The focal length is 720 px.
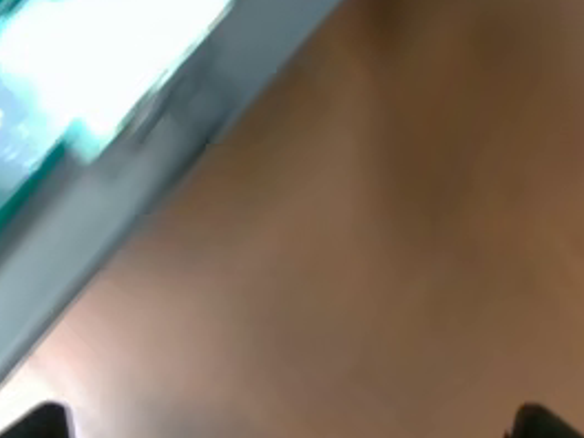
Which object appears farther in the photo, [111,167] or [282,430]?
[282,430]

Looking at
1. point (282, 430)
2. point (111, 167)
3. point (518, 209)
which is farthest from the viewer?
point (518, 209)

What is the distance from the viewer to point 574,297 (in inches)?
17.62

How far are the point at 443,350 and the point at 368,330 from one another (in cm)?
4.7

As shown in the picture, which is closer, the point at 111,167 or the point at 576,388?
the point at 111,167

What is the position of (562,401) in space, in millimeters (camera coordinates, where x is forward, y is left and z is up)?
(441, -164, -110)

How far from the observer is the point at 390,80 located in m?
0.445

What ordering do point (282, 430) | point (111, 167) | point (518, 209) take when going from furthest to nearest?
point (518, 209) > point (282, 430) > point (111, 167)

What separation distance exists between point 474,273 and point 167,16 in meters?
0.235

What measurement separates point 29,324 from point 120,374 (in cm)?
24.2

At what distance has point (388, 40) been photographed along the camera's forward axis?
0.447 m

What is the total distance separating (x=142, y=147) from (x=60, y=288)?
4.0cm

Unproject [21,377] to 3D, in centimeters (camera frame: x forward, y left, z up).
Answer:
(40.2, 15.1, -8.8)

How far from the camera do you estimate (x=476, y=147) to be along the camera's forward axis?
44.8cm

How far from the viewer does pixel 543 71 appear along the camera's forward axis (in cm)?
45.8

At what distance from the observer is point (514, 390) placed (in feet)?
1.436

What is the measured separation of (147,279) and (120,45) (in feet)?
0.436

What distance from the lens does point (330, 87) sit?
0.439 metres

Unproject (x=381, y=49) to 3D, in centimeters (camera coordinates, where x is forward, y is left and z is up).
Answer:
(44.6, -5.6, 10.6)

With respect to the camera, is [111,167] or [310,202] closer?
[111,167]

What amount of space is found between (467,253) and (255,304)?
0.133 m

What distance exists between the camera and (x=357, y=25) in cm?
44.5

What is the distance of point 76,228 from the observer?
178mm
